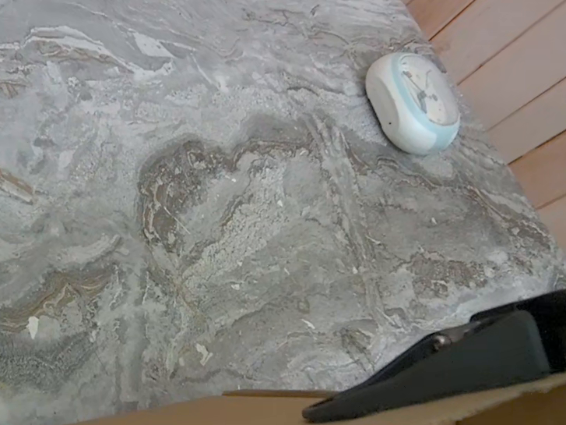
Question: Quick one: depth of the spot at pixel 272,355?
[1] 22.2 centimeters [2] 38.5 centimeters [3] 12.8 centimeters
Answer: 2

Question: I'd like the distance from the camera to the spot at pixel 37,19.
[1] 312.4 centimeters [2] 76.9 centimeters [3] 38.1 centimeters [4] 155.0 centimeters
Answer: 3

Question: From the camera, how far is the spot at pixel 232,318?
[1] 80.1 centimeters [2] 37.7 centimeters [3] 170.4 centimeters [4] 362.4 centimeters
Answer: 2

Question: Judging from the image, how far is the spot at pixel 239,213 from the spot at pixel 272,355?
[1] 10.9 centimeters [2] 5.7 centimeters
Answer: 1

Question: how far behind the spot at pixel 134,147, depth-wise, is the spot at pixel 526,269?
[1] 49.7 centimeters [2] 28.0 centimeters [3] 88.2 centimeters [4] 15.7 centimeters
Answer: 2

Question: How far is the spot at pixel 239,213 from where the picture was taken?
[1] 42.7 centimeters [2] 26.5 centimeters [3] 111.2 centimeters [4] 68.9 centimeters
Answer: 1

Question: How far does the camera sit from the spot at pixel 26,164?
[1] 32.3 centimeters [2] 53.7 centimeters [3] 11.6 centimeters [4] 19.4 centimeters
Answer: 1

